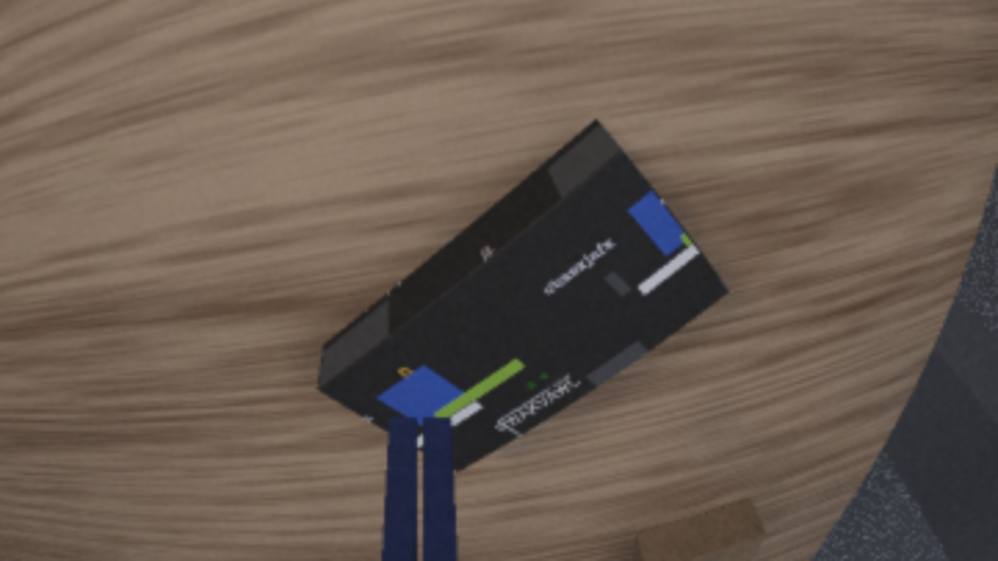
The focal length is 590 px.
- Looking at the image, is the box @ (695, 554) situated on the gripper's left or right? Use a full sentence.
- Horizontally, the box @ (695, 554) is offset from the gripper to the right.
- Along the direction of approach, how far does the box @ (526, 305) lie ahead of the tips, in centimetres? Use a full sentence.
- Only counting the approach direction, the box @ (526, 305) is forward of the fingertip plane by 7 cm.
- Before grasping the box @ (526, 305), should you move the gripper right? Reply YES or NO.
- YES
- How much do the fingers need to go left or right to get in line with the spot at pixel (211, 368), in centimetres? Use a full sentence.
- Relative to the jaws, the side-to-side position of the spot at pixel (211, 368) is 9 cm left.
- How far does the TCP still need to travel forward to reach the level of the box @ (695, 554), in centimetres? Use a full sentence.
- The gripper's remaining advance to be level with the box @ (695, 554) is 8 cm.
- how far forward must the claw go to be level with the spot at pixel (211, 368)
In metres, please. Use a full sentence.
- The remaining forward travel before the fingers are even with the spot at pixel (211, 368) is 0.09 m.
